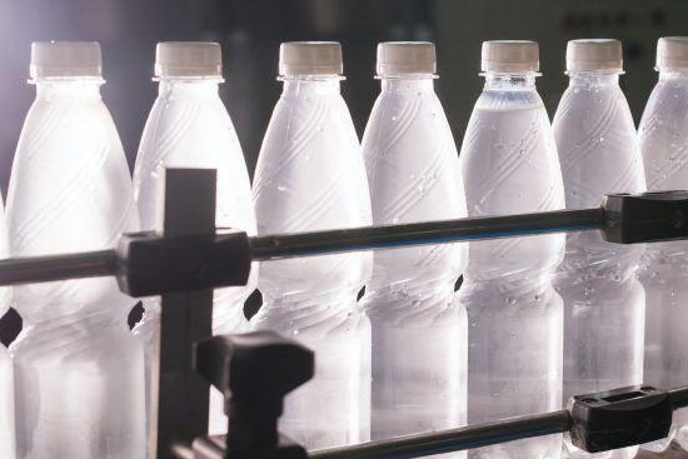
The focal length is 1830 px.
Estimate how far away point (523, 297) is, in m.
0.950
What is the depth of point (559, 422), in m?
0.860
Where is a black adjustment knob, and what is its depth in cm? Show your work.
Location: (254, 372)
Endpoints: (195, 365), (312, 377)
Span in the image = √((312 - 195)² + (377 - 365)²) = 118 px
True span ≈ 4.5 cm
Depth = focal length × true span / span in the image = 1830 × 4.5 / 118 = 69.8 cm
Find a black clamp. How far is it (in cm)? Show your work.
Location: (182, 262)
Endpoints: (118, 267), (252, 257)
Span in the image = √((252 - 118)² + (267 - 257)²) = 134 px
True span ≈ 5.4 cm
Depth = focal length × true span / span in the image = 1830 × 5.4 / 134 = 73.7 cm
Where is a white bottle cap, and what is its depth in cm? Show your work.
Location: (65, 59)
Endpoints: (31, 60), (101, 58)
Span in the image = √((101 - 31)² + (60 - 58)²) = 70 px
True span ≈ 3.1 cm
Depth = focal length × true span / span in the image = 1830 × 3.1 / 70 = 81.0 cm
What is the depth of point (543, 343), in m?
0.935
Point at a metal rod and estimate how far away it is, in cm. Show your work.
Location: (422, 233)
Endpoints: (254, 248), (602, 218)
Span in the image = √((602 - 254)² + (248 - 218)²) = 349 px
True span ≈ 15.5 cm
Depth = focal length × true span / span in the image = 1830 × 15.5 / 349 = 81.3 cm
